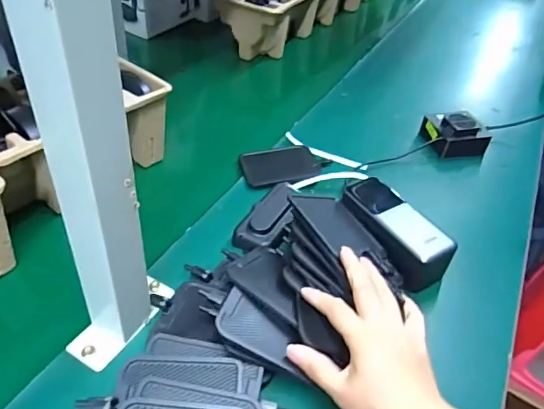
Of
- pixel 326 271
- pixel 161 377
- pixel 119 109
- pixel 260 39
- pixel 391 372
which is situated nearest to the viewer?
pixel 119 109

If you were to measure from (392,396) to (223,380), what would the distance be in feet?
0.432

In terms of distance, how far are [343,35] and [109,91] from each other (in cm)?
98.8

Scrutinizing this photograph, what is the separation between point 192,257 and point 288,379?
0.167m

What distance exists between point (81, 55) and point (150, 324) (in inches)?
10.10

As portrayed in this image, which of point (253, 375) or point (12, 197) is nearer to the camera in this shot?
point (253, 375)

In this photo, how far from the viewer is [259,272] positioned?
1.458 ft

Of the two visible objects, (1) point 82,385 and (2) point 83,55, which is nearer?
(2) point 83,55

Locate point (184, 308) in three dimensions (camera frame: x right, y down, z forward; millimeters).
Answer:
(-80, 95, 422)

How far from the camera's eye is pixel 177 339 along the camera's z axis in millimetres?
395

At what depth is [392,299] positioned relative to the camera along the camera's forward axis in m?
0.391

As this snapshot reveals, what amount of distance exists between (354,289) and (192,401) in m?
0.157

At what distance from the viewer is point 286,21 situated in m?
0.843

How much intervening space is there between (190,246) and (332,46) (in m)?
0.803

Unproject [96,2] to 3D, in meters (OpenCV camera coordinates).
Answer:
(-0.090, -0.103, 0.234)

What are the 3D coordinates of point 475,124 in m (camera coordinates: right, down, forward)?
(0.293, -0.115, 0.662)

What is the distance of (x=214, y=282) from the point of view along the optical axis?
0.454m

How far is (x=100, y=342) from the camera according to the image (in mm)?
399

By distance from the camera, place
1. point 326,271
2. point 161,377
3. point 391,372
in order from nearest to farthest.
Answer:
point 391,372
point 161,377
point 326,271

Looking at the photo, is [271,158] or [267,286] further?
[271,158]

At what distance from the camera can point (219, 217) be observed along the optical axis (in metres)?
0.541

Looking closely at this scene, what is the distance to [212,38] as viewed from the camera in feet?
3.363

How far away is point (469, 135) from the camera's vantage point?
0.663 metres
